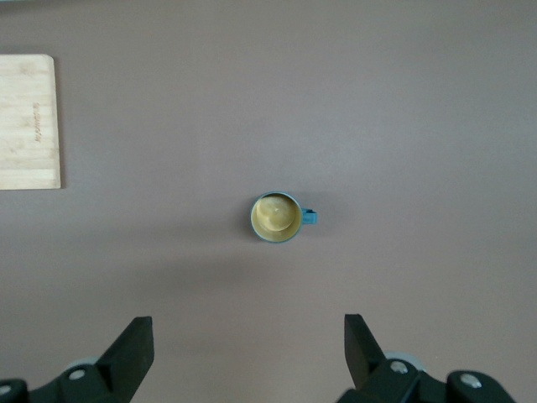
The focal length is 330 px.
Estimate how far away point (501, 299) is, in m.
0.608
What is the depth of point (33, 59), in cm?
57.3
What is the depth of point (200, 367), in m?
0.625
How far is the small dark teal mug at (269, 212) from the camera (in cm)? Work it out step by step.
Real span ~ 9.6 cm
Edge pixels: (254, 202), (298, 232)
Span in pixels = sqrt((298 - 254)**2 + (232 - 202)**2) = 53 px
Depth = focal length * real span / span in pixels = 330 * 9.6 / 53 = 59.8 cm
